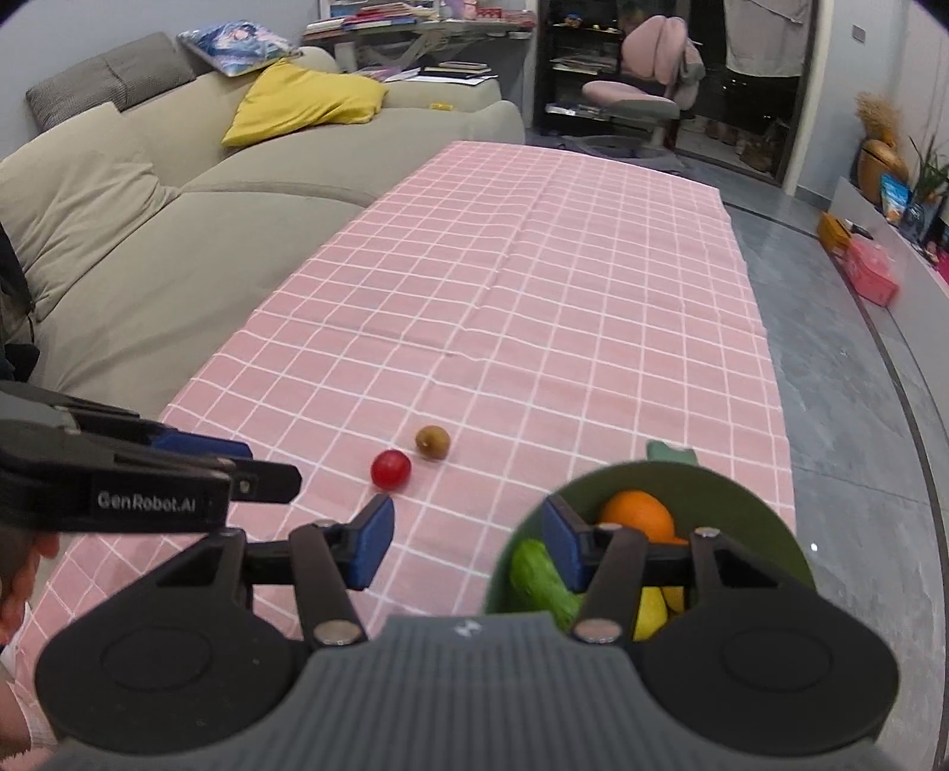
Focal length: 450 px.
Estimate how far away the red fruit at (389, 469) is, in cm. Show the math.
Physical size ≈ 2.8 cm
Edge pixels: (374, 459), (406, 480)
Size in pixels = √((406 − 374)² + (480 − 459)²) = 38 px
Distance from the camera = focal length × physical size ÷ size in pixels = 450 × 2.8 ÷ 38 = 33.2 cm
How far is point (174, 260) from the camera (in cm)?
57.7
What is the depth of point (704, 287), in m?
0.509
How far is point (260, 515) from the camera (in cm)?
30.4
